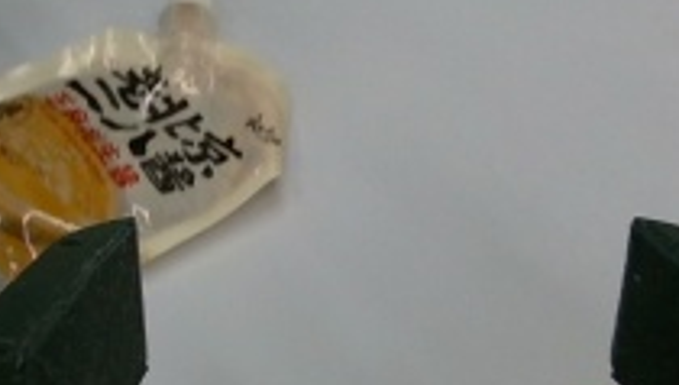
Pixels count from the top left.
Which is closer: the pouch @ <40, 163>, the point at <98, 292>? The point at <98, 292> is nearer.
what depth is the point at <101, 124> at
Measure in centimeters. About 22.5 cm.
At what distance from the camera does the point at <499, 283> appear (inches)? Around 8.8 in.
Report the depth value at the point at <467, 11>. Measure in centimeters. The camera is 31.7 cm from the point at <467, 11>.
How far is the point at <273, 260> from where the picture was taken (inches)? 8.5 in, roughly.
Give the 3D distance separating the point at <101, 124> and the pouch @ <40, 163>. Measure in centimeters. That's roughly 2.8 cm.
